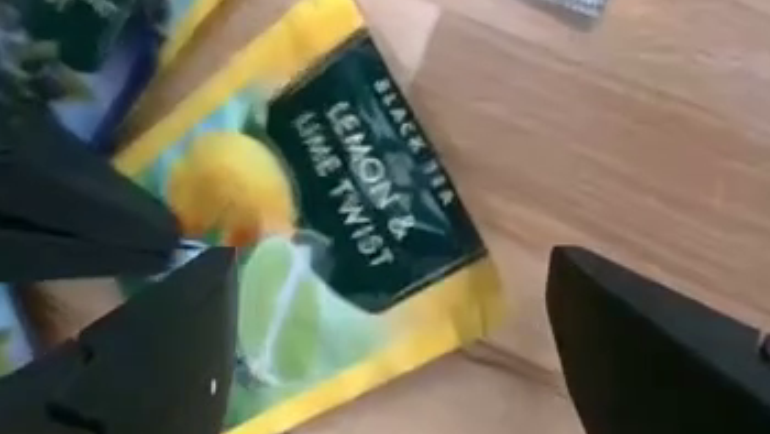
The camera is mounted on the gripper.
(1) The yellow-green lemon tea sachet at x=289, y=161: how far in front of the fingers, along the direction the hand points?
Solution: Estimated 2.6 cm.
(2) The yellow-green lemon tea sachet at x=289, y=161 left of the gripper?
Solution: yes
